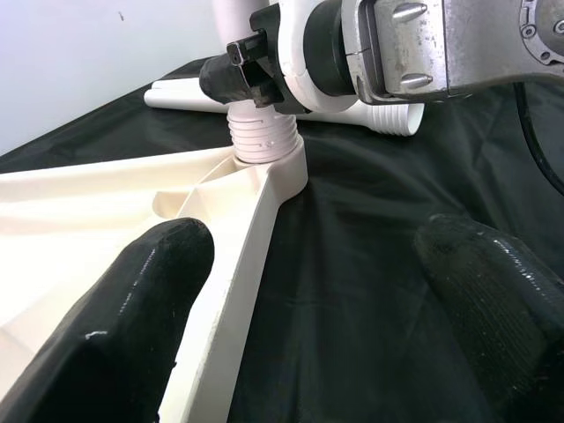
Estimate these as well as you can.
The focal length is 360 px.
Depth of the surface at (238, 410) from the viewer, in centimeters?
15.2 centimeters.

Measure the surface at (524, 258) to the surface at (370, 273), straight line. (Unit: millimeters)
131 millimeters.

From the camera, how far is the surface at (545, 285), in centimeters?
6.3 centimeters.

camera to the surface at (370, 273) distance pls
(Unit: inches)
7.8 inches.

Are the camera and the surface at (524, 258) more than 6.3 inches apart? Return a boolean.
False

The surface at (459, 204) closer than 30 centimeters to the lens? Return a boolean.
True

